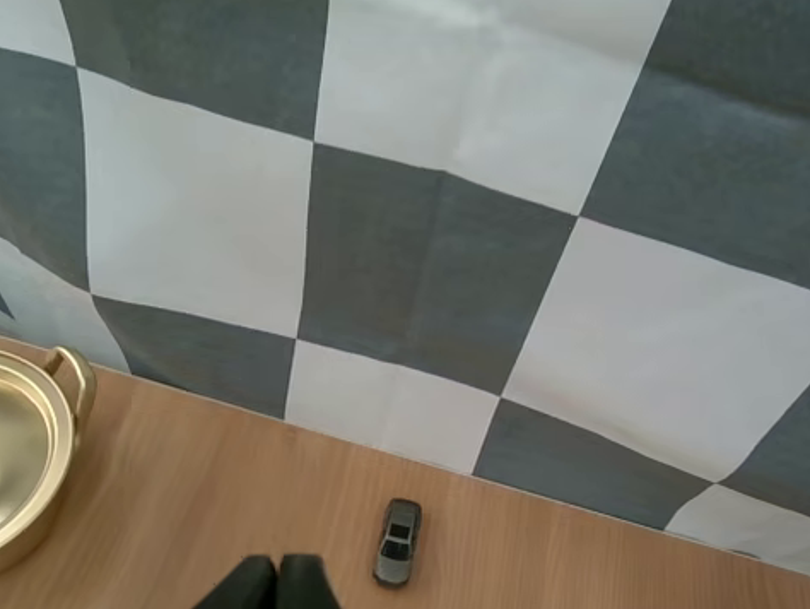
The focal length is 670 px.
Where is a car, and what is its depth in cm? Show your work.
Location: (404, 514)
Edges: (390, 585), (407, 499)
Size in pixels = √((407 − 390)² + (585 − 499)²) = 88 px
Real size ≈ 6.2 cm
Depth = focal length × real size ÷ size in pixels = 670 × 6.2 ÷ 88 = 47.2 cm
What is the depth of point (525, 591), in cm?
47.8
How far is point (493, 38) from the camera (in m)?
0.315
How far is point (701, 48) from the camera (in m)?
0.283
